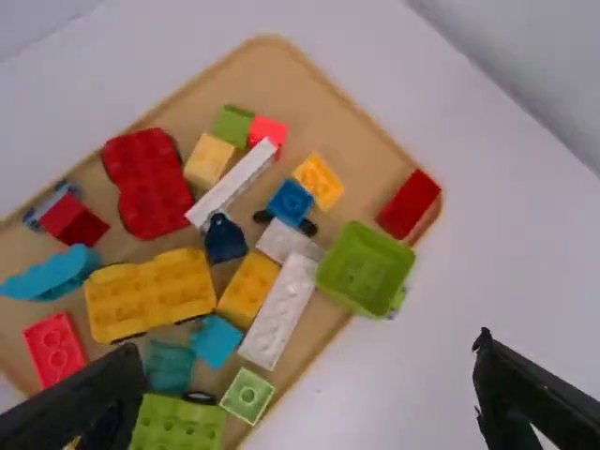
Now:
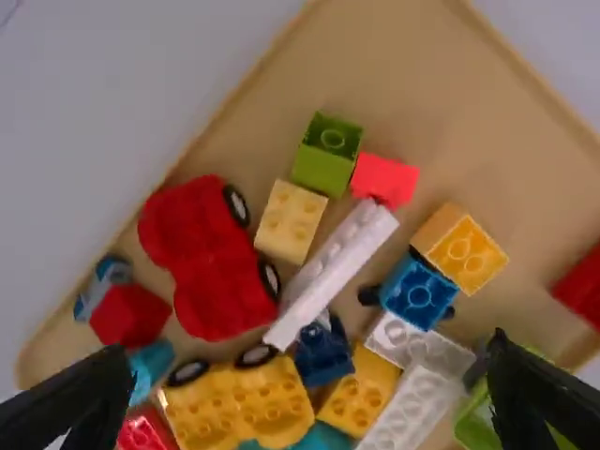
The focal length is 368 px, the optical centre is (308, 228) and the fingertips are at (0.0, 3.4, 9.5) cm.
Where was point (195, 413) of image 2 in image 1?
[115, 296]
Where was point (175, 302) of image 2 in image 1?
[119, 206]
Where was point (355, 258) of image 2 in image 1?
[250, 167]
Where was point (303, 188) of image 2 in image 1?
[219, 139]
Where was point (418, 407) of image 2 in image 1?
[295, 290]
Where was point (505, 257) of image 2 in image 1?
[342, 185]
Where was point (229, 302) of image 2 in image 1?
[160, 206]
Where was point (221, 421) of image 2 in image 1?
[137, 302]
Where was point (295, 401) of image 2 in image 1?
[202, 284]
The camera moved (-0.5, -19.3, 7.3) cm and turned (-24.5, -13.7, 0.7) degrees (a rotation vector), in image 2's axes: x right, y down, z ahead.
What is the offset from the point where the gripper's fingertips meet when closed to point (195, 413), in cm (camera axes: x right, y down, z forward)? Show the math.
In image 1: (115, 296)
Lens distortion: small
Corrected for the turn = (115, 296) rotated by (24.5, 13.7, -0.7) degrees = (216, 138)
Parallax in y = 138 − 413 = -275 px
Pixels from centre = 138 − 228 = -90 px
Depth = (focal length × move down − pixels from centre × move ahead) ÷ parallax = (368 × (-19.3) − (-90) × 7.3) ÷ (-275) = (-7102.4 − (-657)) ÷ (-275) = -6445.4 ÷ (-275) = 23.4 cm
Right of the camera = (x − centre x) × depth ÷ focal length = (195 − 308) × 23.4 ÷ 368 = -7.2 cm
Down from the camera = (y − centre y) × depth ÷ focal length = (413 − 228) × 23.4 ÷ 368 = 11.8 cm
From the fingertips = (right, down, depth) − fingertips = (-7.2, 11.8, 23.4) − (0.0, 3.4, 9.5) = (-7.2, 8.4, 13.9) cm
Would closing now pinch that exact spot? no
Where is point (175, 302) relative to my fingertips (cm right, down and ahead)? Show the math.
In image 1: (119, 206)
Lens distortion: small
Corrected for the turn = (119, 206) rotated by (24.5, 13.7, -0.7) degrees = (204, 45)
Parallax in y = 45 − 302 = -257 px
Pixels from centre = 45 − 228 = -183 px
Depth = (focal length × move down − pixels from centre × move ahead) ÷ parallax = (368 × (-19.3) − (-183) × 7.3) ÷ (-257) = (-7102.4 − (-1335.9)) ÷ (-257) = -5766.5 ÷ (-257) = 22.4 cm
Right of the camera = (x − centre x) × depth ÷ focal length = (175 − 308) × 22.4 ÷ 368 = -8.1 cm
Down from the camera = (y − centre y) × depth ÷ focal length = (302 − 228) × 22.4 ÷ 368 = 4.5 cm
From the fingertips = (right, down, depth) − fingertips = (-8.1, 4.5, 22.4) − (0.0, 3.4, 9.5) = (-8.1, 1.1, 12.9) cm
Would closing now pinch that exact spot? no
